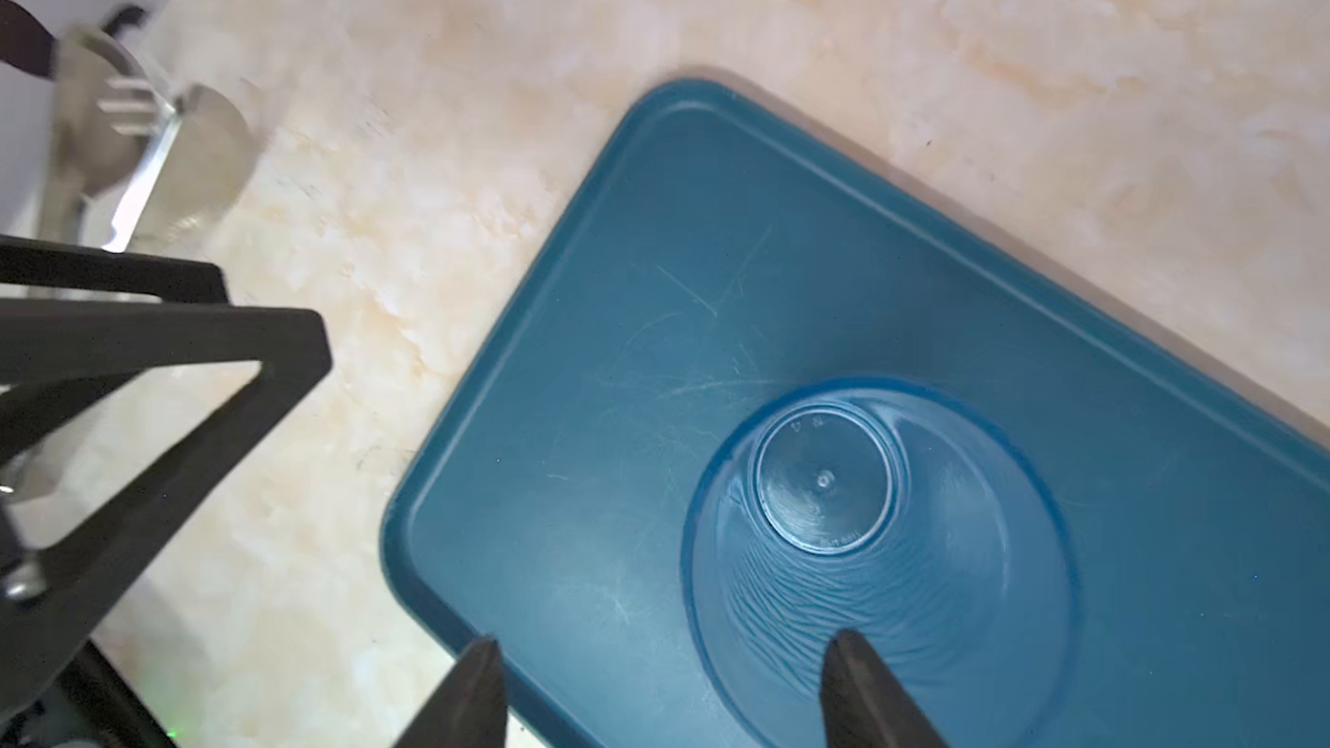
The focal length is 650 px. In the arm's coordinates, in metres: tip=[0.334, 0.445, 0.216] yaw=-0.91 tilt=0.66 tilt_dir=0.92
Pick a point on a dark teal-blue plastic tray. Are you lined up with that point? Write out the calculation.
Dark teal-blue plastic tray: pixel (1296, 654)
Spot straight below the gripper: (742, 502)
Error right in the image ~ 0.205 m
Error up in the image ~ -0.048 m
Image right, in the arm's axes = (cos(yaw), sin(yaw)) = (cos(-0.91), sin(-0.91)) = (0.614, -0.790)
Image up, in the arm's axes = (-sin(yaw), cos(yaw)) = (0.790, 0.614)
Move = error right * image right + error up * image up = 0.205 * (0.614, -0.790) + (-0.048) * (0.790, 0.614) = (0.088, -0.191) m
Target = tip + move = (0.334, 0.445) + (0.088, -0.191) = (0.422, 0.254) m
Length of the move = sqrt(0.088**2 + (-0.191)**2) = 0.210 m
Lined up (within 0.02 m)? 0.210 >= 0.02, so no
